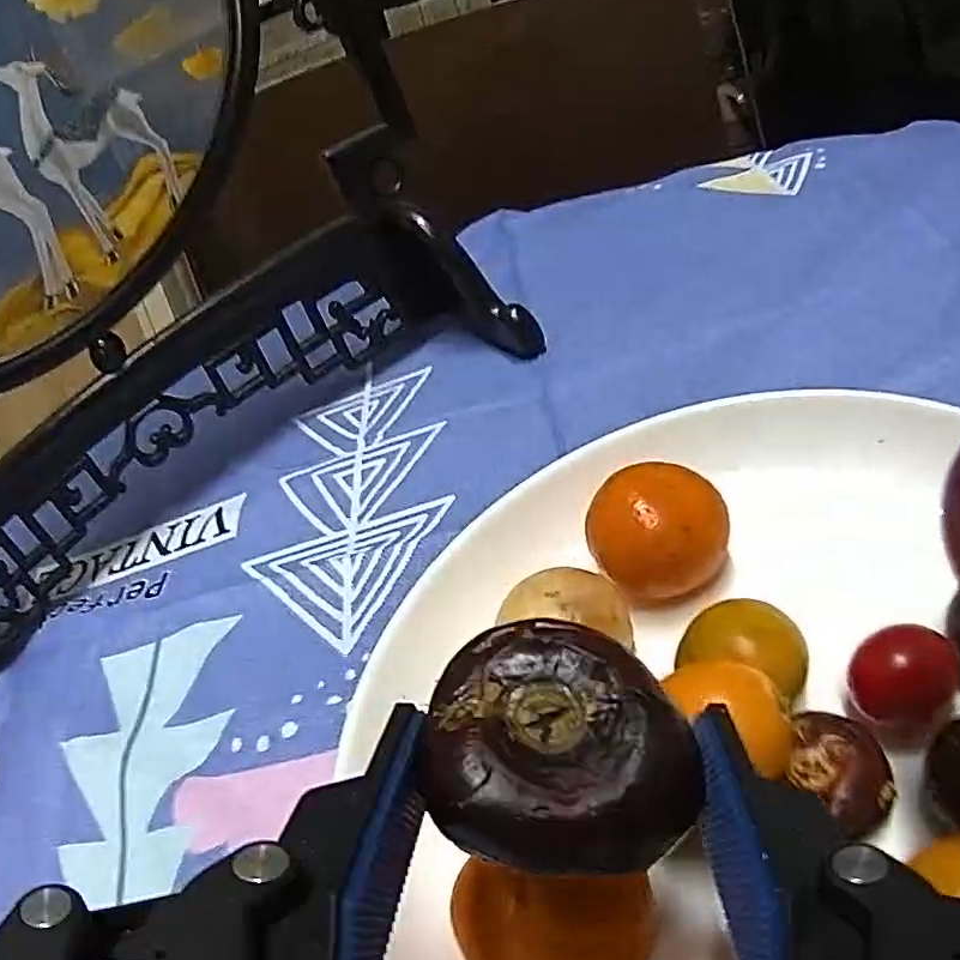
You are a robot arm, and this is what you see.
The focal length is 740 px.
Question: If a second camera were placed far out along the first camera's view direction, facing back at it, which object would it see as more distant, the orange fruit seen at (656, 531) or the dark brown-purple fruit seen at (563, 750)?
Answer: the dark brown-purple fruit

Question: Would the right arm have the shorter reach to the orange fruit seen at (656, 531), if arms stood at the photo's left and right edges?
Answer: yes

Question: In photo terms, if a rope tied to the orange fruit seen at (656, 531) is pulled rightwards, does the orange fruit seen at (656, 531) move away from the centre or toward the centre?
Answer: away from the centre

